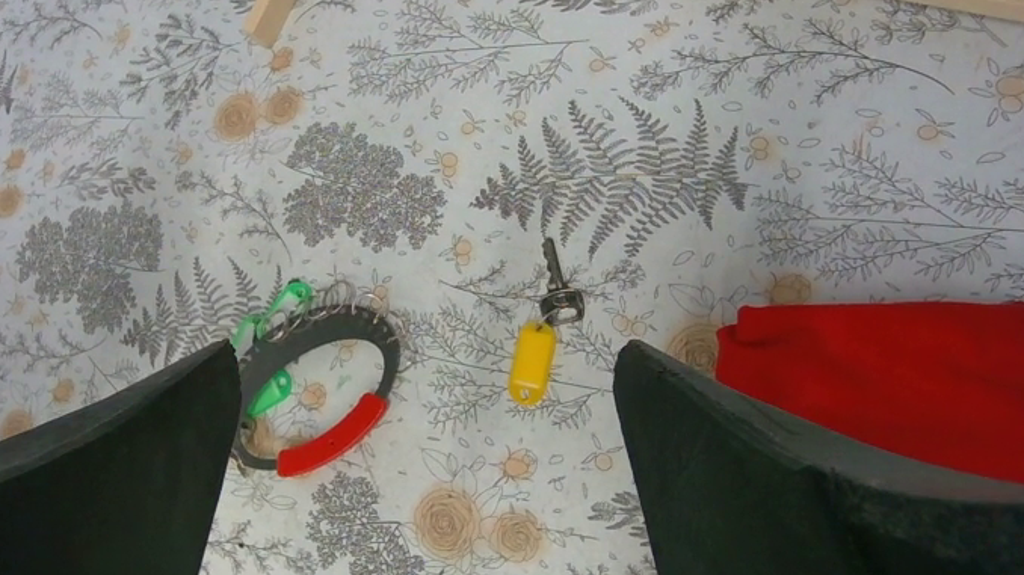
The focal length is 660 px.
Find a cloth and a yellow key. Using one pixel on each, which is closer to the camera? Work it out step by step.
Cloth: at (928, 378), depth ≈ 27.8 cm
Yellow key: at (536, 343), depth ≈ 37.7 cm
Compare the depths: 27.8 < 37.7
Closer: cloth
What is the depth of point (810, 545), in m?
0.073
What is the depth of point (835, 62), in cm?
35.4
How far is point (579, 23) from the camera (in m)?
0.411
